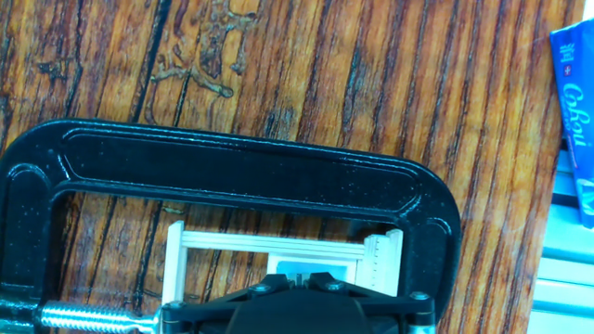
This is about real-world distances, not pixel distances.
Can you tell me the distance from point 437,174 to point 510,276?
94 millimetres

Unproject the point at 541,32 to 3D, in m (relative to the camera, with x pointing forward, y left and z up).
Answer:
(0.296, -0.170, 0.099)

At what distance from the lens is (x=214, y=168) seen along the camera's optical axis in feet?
0.881

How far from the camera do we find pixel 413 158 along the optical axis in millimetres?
293

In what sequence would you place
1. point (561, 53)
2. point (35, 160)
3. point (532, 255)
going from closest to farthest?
point (35, 160), point (561, 53), point (532, 255)

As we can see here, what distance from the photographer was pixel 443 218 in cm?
28.0

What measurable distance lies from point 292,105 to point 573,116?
0.188 m

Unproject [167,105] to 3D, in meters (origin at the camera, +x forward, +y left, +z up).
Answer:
(0.276, 0.087, 0.045)

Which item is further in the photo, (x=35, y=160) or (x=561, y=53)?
(x=561, y=53)

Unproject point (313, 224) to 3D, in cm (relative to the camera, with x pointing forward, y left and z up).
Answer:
(29.0, -0.9, -3.5)

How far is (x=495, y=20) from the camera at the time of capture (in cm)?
29.4

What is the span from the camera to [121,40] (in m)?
0.272

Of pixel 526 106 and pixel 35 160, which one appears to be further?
pixel 526 106

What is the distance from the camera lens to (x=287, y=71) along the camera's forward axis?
0.283m

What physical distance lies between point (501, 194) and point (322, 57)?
0.161 meters

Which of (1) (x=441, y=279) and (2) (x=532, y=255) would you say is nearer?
(1) (x=441, y=279)

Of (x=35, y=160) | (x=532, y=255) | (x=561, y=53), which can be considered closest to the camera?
(x=35, y=160)

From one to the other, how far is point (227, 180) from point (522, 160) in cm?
21.0

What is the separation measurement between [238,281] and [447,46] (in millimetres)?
218

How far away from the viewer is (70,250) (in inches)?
10.90

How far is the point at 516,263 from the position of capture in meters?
0.306

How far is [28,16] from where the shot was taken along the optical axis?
26.5 cm

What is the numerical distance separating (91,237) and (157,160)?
70mm
